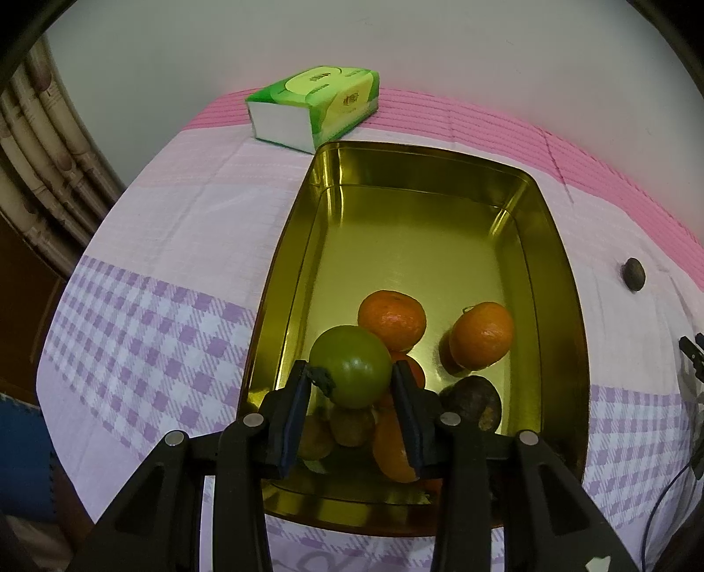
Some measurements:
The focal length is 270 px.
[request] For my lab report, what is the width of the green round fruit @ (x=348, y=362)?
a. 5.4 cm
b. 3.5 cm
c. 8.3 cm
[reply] b. 3.5 cm
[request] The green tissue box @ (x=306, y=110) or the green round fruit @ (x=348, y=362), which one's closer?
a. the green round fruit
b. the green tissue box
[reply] a. the green round fruit
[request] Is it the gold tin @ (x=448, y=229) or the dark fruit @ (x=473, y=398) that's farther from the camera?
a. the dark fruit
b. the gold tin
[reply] b. the gold tin
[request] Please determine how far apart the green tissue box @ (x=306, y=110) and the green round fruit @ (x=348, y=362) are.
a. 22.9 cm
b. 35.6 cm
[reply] a. 22.9 cm
